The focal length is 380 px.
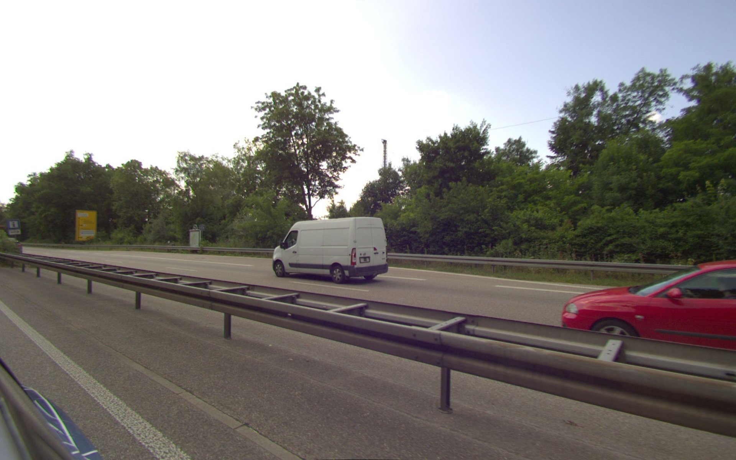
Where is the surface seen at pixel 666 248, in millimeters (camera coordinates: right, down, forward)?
(11071, 708, 13933)

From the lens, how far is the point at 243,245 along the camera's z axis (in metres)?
36.1

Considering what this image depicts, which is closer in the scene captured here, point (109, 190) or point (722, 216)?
point (722, 216)

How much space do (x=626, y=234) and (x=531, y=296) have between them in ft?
22.5

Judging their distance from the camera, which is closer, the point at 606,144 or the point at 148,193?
the point at 606,144

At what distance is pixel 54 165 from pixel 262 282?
76.8 meters

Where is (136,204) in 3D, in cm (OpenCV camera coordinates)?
(-3930, -406, 6658)

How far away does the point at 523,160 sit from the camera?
3924 centimetres

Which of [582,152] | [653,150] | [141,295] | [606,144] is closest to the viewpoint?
[141,295]

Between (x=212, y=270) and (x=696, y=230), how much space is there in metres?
22.1

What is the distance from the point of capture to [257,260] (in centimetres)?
3092

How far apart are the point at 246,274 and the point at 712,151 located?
31.5 meters

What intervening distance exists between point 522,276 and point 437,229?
6383 millimetres

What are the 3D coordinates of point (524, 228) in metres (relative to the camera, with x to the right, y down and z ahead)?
(7.70, -0.02, 18.10)

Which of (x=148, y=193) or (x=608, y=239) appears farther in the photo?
(x=148, y=193)

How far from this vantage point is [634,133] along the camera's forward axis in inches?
1209

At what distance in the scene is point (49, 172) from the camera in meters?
68.9

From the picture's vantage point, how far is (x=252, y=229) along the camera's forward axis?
34.5 metres

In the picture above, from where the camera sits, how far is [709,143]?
24.9 meters

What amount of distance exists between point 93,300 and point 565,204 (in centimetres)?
2799

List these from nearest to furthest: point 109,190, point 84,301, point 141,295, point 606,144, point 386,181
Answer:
point 84,301
point 141,295
point 606,144
point 386,181
point 109,190

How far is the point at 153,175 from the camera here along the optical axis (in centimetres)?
6957

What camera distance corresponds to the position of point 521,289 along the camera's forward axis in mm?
12733
